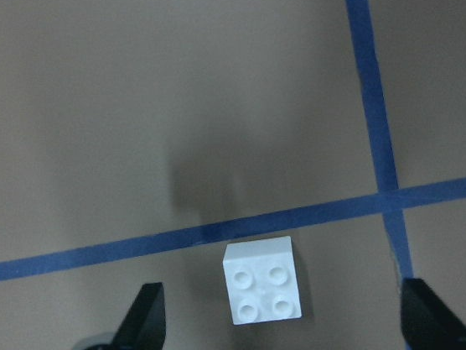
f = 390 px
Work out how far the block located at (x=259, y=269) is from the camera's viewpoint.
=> 172 millimeters.
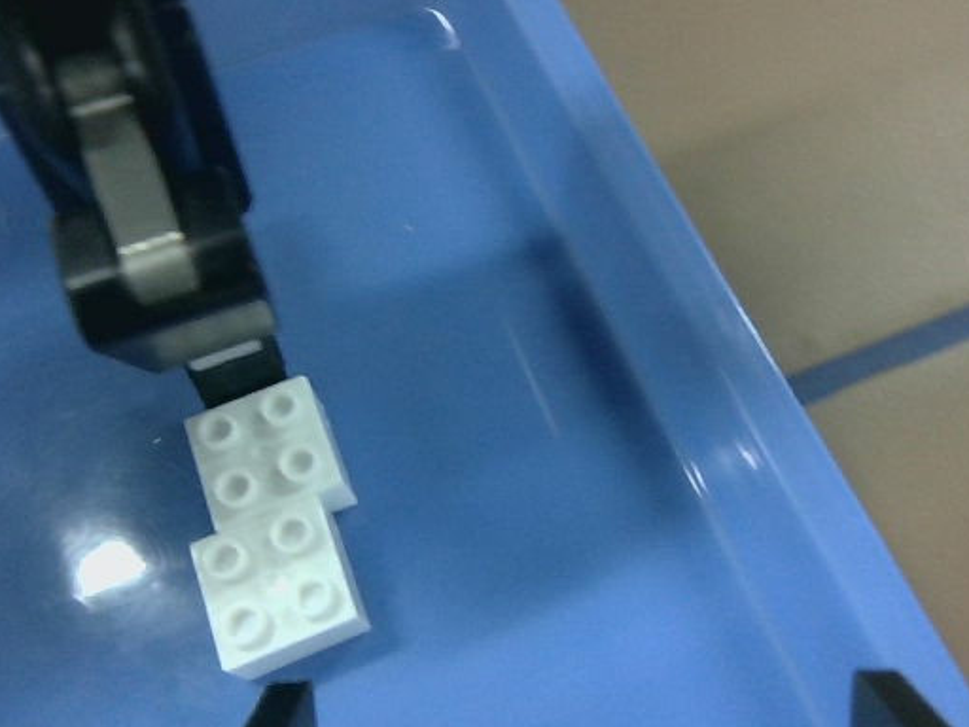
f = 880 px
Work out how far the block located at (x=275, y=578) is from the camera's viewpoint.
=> 206 millimeters.
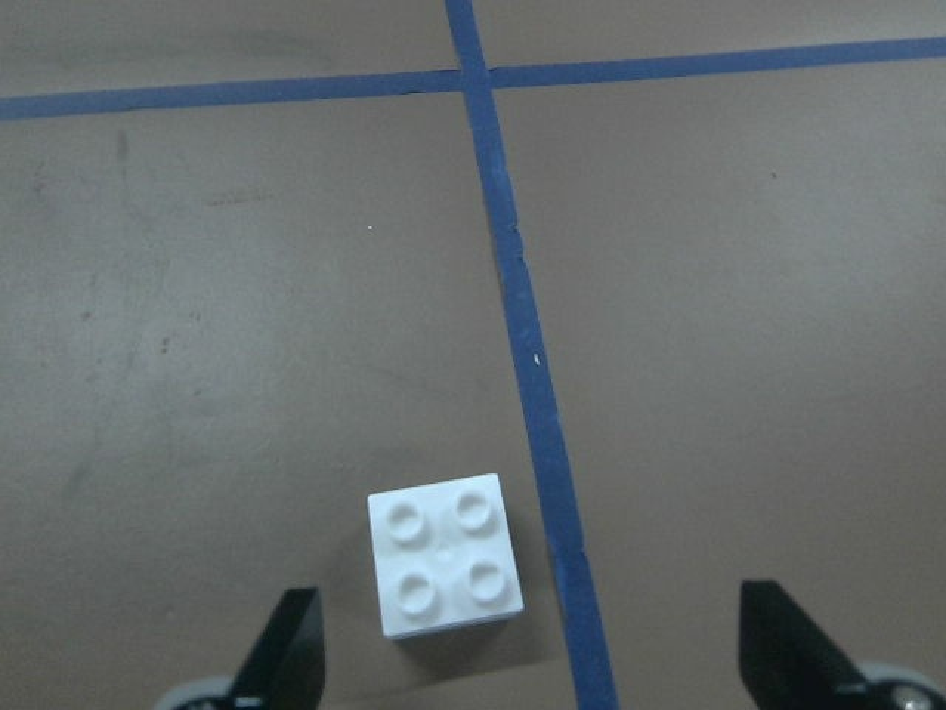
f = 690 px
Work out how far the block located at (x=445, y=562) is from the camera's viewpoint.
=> 156 millimeters.
